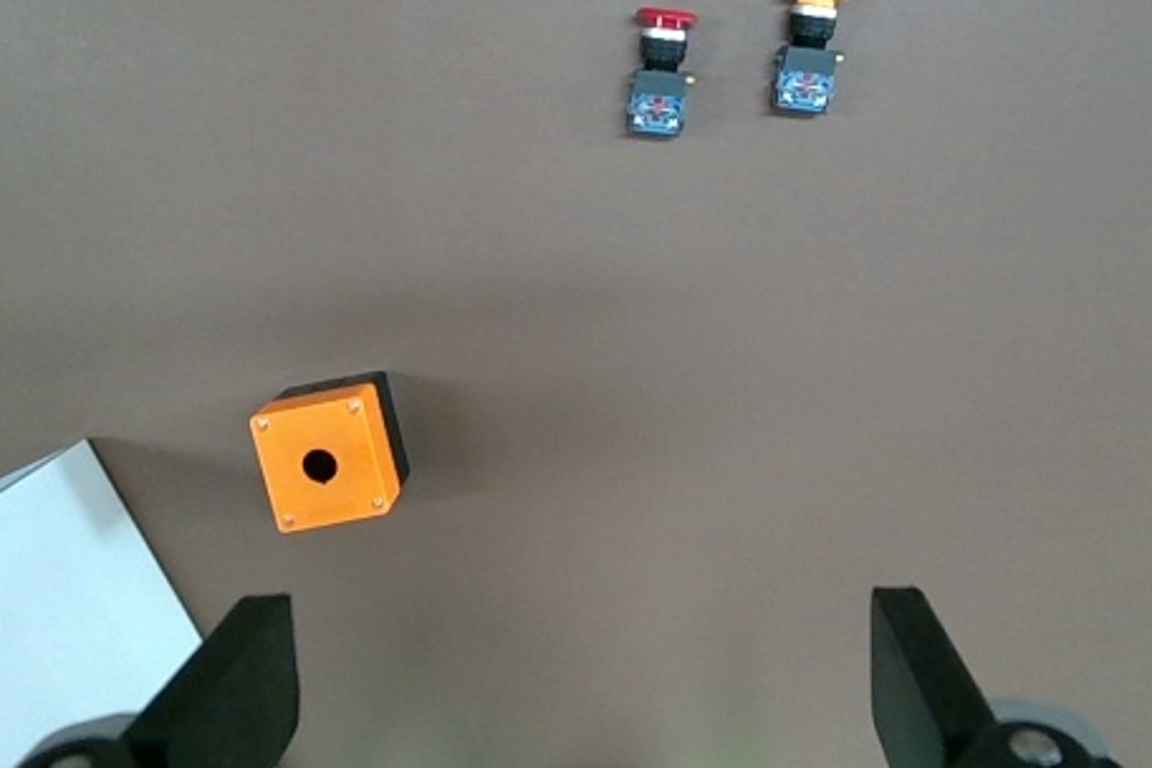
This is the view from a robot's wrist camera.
Edge to edge, the orange box spans 8.6 cm.
The depth of the orange box is 60.0 cm.
